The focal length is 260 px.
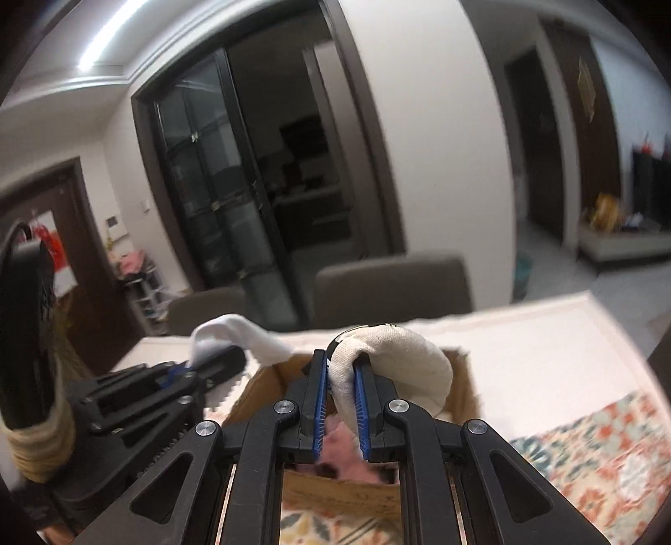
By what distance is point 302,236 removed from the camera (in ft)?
11.450

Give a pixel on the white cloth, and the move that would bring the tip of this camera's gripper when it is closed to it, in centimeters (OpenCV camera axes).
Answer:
(235,336), offset (-7.4, -0.4, 3.9)

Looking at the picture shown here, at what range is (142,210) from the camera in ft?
4.930

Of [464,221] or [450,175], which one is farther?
[464,221]

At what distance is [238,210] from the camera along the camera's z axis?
59.07 inches

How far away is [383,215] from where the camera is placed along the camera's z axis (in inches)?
53.51

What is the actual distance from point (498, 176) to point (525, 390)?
1.090 m

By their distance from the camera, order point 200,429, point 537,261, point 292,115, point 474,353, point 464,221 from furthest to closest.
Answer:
point 292,115 > point 537,261 > point 464,221 > point 474,353 > point 200,429

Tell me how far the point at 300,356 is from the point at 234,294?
0.446m

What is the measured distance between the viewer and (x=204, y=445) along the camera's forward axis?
5.5 cm

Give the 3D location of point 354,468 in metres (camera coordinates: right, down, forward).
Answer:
(0.017, 0.199, 0.236)

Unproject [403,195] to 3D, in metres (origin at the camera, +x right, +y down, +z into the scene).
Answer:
(0.306, -0.444, 1.156)

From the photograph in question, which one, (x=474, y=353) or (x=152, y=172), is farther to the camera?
(x=152, y=172)

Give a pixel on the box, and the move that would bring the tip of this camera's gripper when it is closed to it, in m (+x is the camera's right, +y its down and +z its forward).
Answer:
(461, 377), offset (0.116, 0.049, 0.088)

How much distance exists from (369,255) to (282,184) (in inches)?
96.81

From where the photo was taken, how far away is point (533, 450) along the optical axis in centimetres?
20.8

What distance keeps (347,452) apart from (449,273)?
422mm

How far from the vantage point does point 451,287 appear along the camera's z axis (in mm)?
528

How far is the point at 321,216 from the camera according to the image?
10.844 ft
